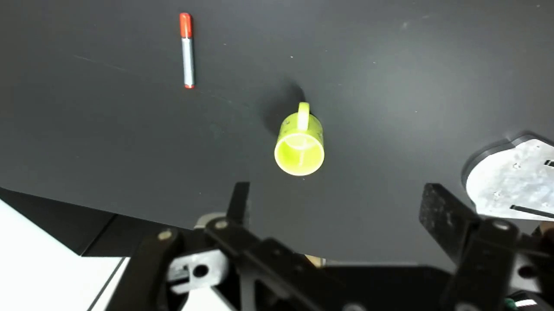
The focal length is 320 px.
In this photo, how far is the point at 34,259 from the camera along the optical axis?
116.2 centimetres

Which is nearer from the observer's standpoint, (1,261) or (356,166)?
(356,166)

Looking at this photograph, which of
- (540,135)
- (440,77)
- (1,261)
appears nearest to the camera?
(440,77)

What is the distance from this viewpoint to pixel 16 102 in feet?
2.235

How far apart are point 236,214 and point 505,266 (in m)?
0.088

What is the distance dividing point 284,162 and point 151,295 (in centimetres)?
51.2

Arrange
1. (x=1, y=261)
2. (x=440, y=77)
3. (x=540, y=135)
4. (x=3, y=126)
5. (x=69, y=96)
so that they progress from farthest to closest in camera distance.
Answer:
(x=1, y=261), (x=3, y=126), (x=69, y=96), (x=540, y=135), (x=440, y=77)

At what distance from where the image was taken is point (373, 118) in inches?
24.22

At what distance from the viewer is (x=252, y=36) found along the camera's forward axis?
558 mm

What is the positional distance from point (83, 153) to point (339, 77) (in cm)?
59.9

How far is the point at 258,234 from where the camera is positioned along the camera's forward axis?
818mm

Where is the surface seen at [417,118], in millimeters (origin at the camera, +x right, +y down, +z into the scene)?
(265, -74, 606)

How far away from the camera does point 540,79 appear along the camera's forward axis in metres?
0.548

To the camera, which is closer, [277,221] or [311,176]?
[311,176]

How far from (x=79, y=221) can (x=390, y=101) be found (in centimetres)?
129.8

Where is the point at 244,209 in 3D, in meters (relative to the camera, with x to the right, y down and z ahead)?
(-0.014, 0.022, 0.130)

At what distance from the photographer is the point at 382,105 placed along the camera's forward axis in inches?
23.65

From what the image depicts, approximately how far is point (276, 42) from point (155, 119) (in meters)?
0.303

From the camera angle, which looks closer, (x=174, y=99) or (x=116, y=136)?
(x=174, y=99)

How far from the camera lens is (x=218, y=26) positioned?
555 millimetres

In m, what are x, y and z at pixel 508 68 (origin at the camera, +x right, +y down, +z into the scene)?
(0.394, -0.151, 0.544)

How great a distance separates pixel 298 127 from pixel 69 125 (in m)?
0.517

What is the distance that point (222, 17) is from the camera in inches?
21.56
